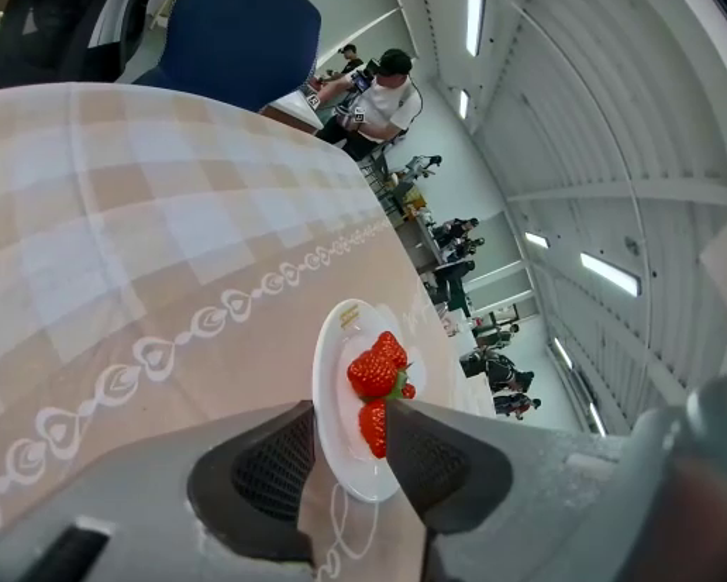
Between the spot at pixel (210, 326) and the spot at pixel (445, 152), the more distant from the lens is the spot at pixel (445, 152).
Between the spot at pixel (426, 327) and the spot at pixel (259, 378), the more distant from the lens is the spot at pixel (426, 327).
Between the spot at pixel (181, 278) and the spot at pixel (430, 203), the more distant from the lens is the spot at pixel (430, 203).
Seen from the camera, the spot at pixel (258, 199) lies at a depth of 15.2 centimetres.
The spot at pixel (181, 278) and the spot at pixel (445, 152) are 540.8 centimetres apart.
